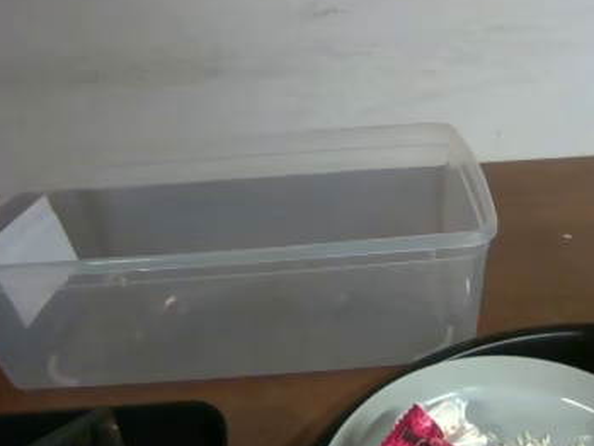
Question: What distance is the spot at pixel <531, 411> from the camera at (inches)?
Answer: 11.1 inches

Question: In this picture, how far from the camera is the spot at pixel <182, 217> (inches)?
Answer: 19.0 inches

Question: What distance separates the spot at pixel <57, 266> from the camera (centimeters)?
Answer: 31.1 centimeters

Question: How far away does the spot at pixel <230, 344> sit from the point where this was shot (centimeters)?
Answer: 33.0 centimeters

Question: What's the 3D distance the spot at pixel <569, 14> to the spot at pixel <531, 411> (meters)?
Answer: 0.419 meters

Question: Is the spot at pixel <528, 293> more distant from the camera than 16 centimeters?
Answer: yes

